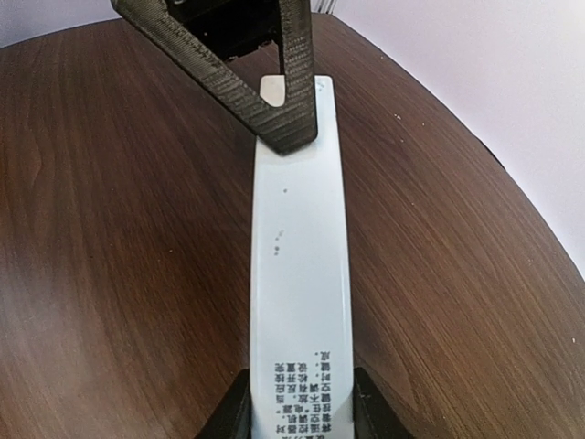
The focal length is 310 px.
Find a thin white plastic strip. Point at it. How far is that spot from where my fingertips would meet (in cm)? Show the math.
Where the fingertips would meet: at (302, 383), depth ≈ 9.2 cm
Thin white plastic strip: at (302, 347), depth ≈ 7.9 cm
Ahead = object depth - fingertip depth = 7.9 - 9.2 = -1.3 cm
Right of the fingertips ≈ 0.0 cm
Down from the fingertips ≈ -2.0 cm
Straight-line distance = sqrt(ahead^2 + right^2 + down^2) = sqrt((-1.3)^2 + 0.0^2 + (-2.0)^2) = 2.4 cm
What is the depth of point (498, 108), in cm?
44.4
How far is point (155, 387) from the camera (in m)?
0.15
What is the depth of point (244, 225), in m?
0.24
